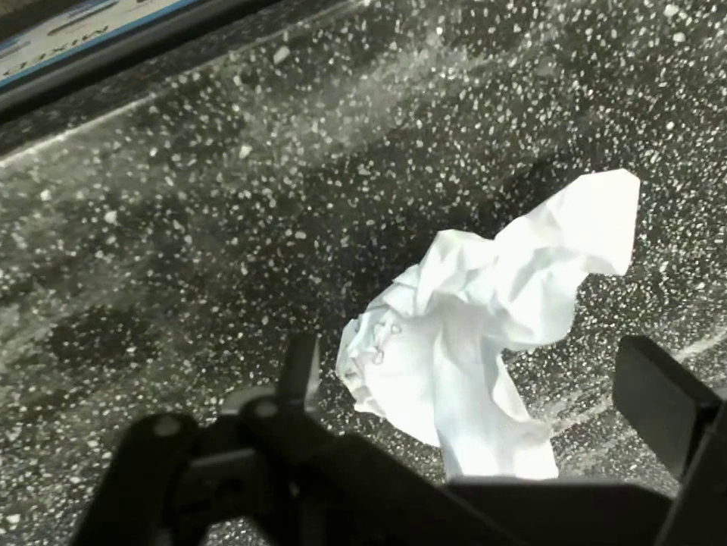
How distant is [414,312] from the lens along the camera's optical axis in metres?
0.20

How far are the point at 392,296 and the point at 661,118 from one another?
0.13 m

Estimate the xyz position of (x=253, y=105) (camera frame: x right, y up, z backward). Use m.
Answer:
(-0.035, 0.052, -0.175)

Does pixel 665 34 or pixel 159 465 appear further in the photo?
pixel 665 34

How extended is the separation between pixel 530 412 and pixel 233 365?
173 millimetres

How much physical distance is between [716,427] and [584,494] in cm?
3.5

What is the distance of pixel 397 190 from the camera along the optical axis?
0.679ft

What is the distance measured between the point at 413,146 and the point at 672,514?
14.8 centimetres

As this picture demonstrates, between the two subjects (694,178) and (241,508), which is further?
(694,178)

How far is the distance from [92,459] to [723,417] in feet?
0.75

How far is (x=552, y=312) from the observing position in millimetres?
175

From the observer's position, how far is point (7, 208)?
16.9 centimetres

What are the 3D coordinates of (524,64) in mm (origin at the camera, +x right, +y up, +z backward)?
(56, 73, -195)

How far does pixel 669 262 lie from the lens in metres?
0.28

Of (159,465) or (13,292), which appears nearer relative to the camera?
(159,465)

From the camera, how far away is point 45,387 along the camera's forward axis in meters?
0.21

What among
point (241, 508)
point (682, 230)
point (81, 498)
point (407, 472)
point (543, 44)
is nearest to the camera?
point (407, 472)

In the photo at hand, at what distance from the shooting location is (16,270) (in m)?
0.18

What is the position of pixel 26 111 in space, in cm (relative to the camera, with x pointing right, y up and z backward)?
(-10.6, 5.1, -17.5)

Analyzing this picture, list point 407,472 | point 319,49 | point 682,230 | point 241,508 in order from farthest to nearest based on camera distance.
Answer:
point 682,230
point 319,49
point 241,508
point 407,472

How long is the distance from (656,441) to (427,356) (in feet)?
0.26

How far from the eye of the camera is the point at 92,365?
0.685 feet

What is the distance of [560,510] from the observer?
88 mm
